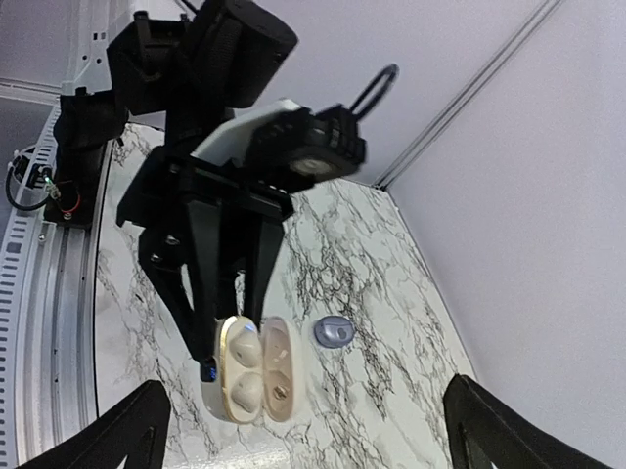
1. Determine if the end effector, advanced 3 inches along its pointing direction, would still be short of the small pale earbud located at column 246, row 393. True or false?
False
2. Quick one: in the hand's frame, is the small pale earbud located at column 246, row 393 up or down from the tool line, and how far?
Down 1.6 inches
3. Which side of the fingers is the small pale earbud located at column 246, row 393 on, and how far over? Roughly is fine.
Left 1 inch
